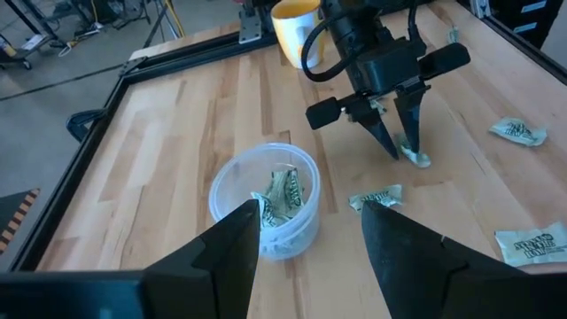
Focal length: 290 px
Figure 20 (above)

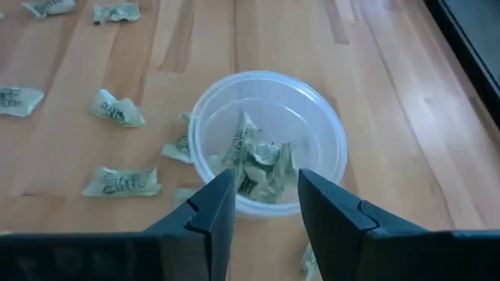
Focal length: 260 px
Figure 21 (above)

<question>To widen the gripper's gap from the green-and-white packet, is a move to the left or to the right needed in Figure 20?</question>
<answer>left</answer>
